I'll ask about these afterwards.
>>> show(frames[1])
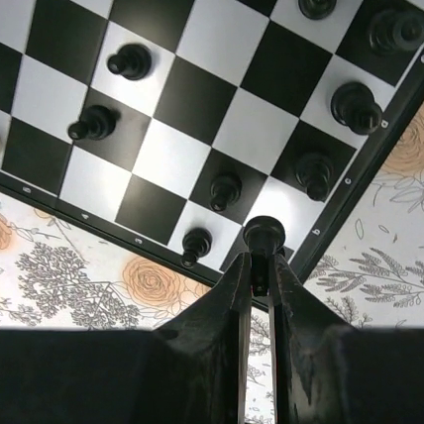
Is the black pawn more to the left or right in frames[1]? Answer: left
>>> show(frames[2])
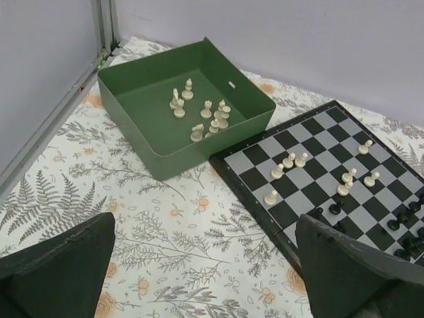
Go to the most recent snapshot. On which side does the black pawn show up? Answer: right
